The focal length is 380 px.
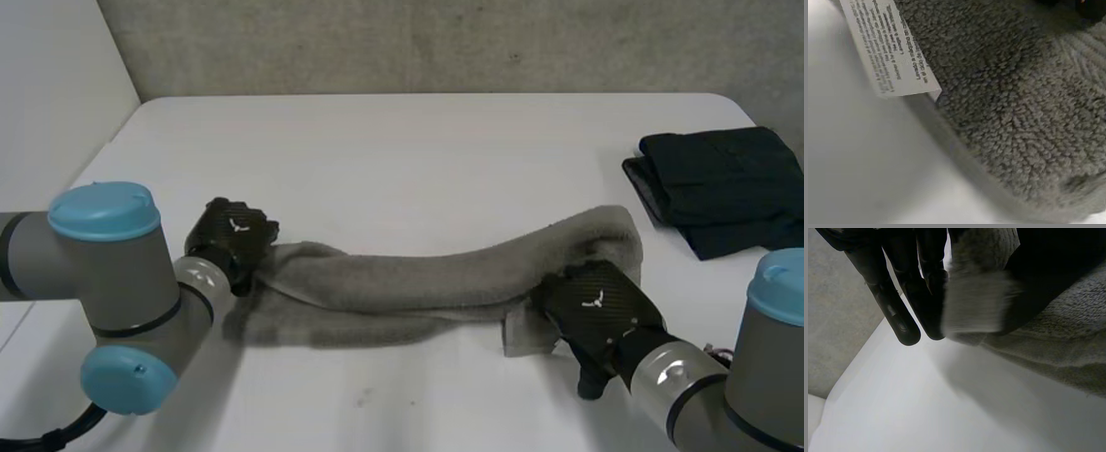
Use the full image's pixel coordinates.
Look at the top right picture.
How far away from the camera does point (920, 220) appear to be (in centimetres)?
14.0

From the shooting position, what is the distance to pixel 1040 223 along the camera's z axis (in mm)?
169

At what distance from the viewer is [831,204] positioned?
128mm

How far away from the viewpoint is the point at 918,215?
0.141 m

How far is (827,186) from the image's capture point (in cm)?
13.0

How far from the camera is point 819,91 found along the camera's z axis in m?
0.143

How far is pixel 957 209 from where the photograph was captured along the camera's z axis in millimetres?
150
